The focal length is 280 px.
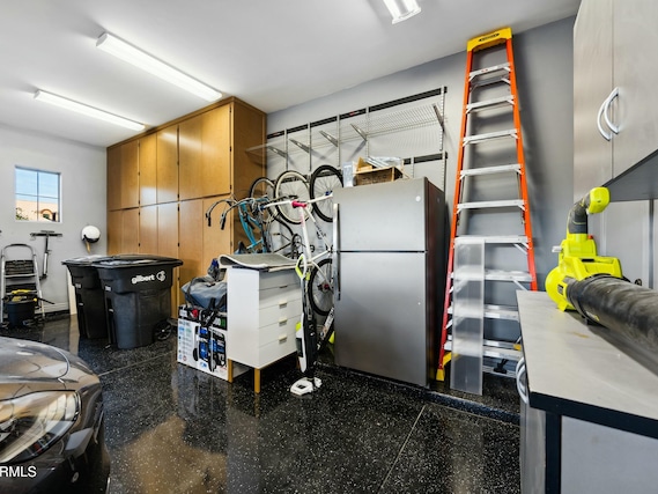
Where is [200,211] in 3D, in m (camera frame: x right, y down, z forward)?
(-1.76, -0.49, 3.78)

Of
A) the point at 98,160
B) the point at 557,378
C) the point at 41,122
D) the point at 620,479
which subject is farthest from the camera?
the point at 98,160

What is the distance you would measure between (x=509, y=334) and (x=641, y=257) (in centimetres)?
136

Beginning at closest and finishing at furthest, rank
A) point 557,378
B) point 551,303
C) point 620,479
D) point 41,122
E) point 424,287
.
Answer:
point 620,479 → point 557,378 → point 551,303 → point 424,287 → point 41,122

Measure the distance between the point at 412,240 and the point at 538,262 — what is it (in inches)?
42.8

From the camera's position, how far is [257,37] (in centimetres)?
246

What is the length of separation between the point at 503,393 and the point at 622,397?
1.91 meters

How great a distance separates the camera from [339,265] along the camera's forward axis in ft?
7.99

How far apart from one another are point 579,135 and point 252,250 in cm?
301

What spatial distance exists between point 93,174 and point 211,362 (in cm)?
481

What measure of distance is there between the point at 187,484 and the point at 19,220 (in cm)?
533

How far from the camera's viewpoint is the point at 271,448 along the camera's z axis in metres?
1.56

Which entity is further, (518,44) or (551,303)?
(518,44)

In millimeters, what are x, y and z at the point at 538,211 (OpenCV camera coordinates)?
(1700, -293, 2306)

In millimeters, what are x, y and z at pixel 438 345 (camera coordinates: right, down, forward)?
(953, 855, 2450)

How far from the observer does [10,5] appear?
2.07 m

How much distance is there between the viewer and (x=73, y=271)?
3.35 meters

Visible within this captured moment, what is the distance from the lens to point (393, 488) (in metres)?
1.31

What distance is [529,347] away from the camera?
2.35ft

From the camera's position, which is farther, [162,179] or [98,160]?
[98,160]

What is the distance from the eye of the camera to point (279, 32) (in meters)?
2.41

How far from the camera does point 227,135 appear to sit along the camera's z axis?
350cm

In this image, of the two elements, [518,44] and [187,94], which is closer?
[518,44]
